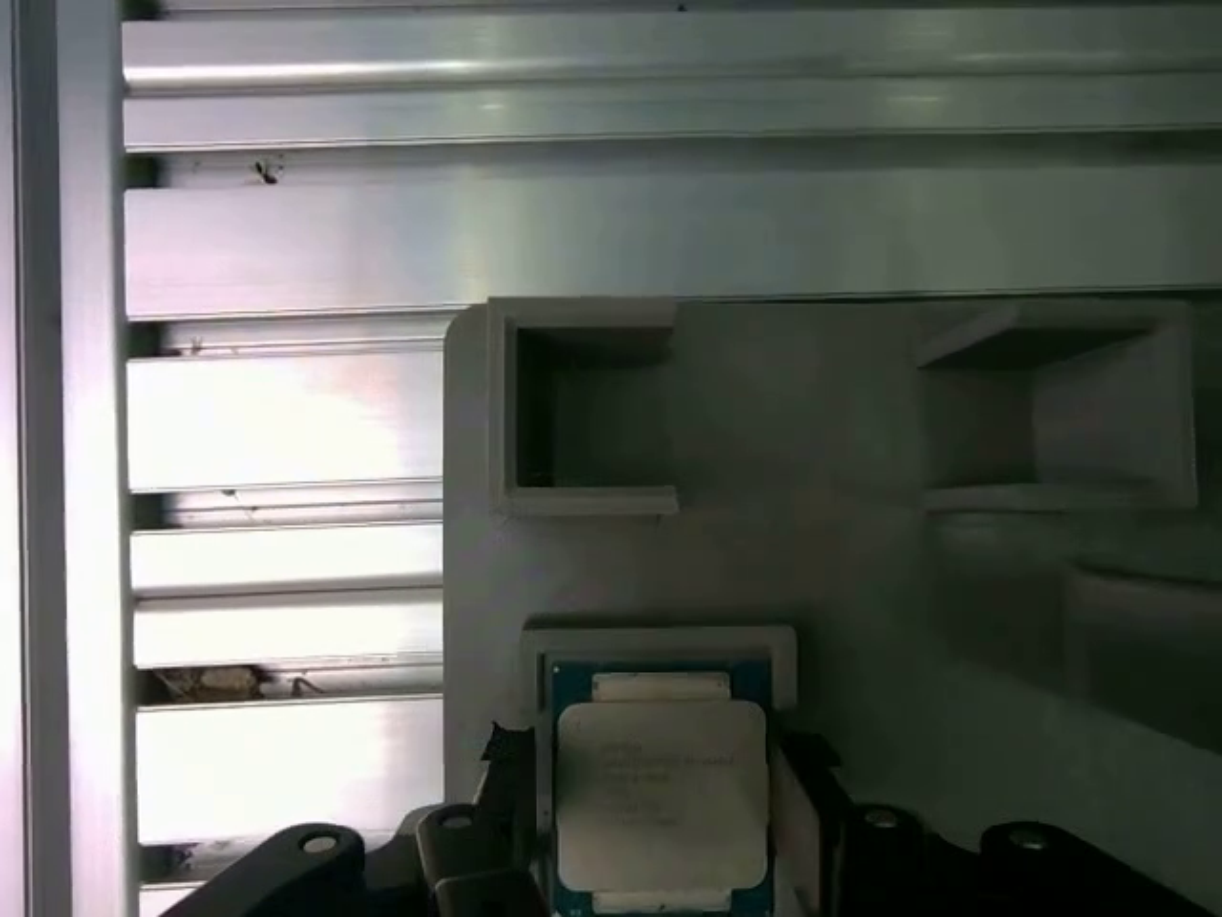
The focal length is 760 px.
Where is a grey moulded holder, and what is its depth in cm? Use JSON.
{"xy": [579, 430], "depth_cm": 17.1}
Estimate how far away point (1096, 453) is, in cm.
15.3
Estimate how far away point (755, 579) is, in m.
0.170
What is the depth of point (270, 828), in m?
0.171
